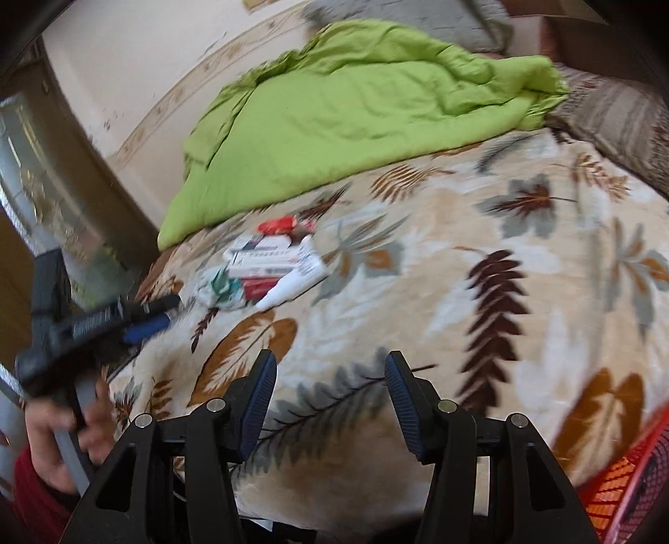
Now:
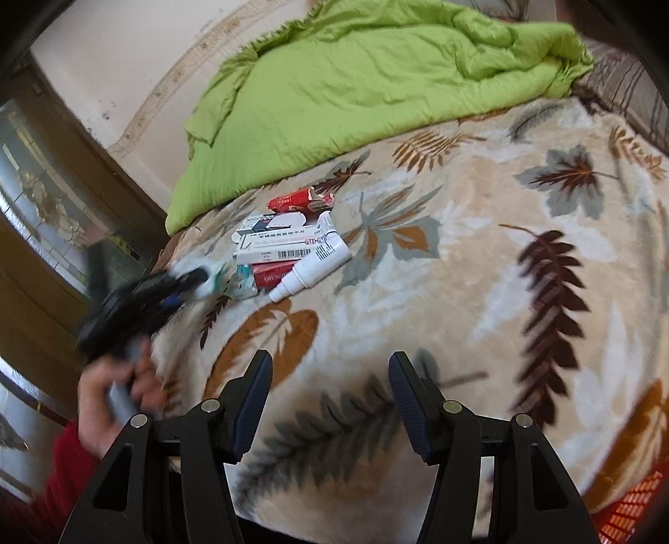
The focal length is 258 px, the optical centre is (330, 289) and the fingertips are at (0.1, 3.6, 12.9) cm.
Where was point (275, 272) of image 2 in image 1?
[262, 286]
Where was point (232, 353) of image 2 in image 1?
[221, 356]
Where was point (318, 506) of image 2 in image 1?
[294, 484]
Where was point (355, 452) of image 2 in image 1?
[326, 432]
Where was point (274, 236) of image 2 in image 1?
[263, 255]
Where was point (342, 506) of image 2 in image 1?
[315, 482]
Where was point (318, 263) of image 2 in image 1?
[299, 279]
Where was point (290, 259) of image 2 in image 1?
[276, 276]
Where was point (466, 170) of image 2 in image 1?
[431, 202]
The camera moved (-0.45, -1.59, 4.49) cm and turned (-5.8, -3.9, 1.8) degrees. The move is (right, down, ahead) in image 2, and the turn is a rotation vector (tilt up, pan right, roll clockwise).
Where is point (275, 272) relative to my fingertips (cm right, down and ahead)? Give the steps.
Same point in image 1: (262, 286)
Lens distortion: small
With the camera's turn undone = (262, 286) rotated by (5.8, 3.9, -1.8) degrees = (280, 262)
Shift in y = 262 − 272 = -10 px
Pixels from centre = 262 − 289 = -27 px
Depth = (focal length × move down − pixels from centre × move ahead) / shift = (258 × (-1.59) − (-27) × 4.49) / (-10) = (-410.22 − (-121.23)) / (-10) = -288.99 / (-10) = 28.9 cm
Right of the camera = (x − centre x) × depth / focal length = (275 − 330) × 28.9 / 258 = -6.2 cm
Down from the camera = (y − centre y) × depth / focal length = (272 − 289) × 28.9 / 258 = -1.9 cm
From the fingertips = (right, down, depth) − fingertips = (-6.2, -1.9, 28.9) − (0.1, 3.6, 12.9) = (-6.3, -5.5, 16.0) cm
Between the fingers? no
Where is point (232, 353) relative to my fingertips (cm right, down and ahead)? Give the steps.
Same point in image 1: (221, 356)
Lens distortion: too large to triangulate
Estimated depth ≈ 26.8 cm
Right of the camera ≈ -11.0 cm
Down from the camera ≈ 7.2 cm
From the fingertips = (right, down, depth) − fingertips = (-11.0, 7.2, 26.8) − (0.1, 3.6, 12.9) = (-11.1, 3.6, 13.9) cm
Between the fingers? no
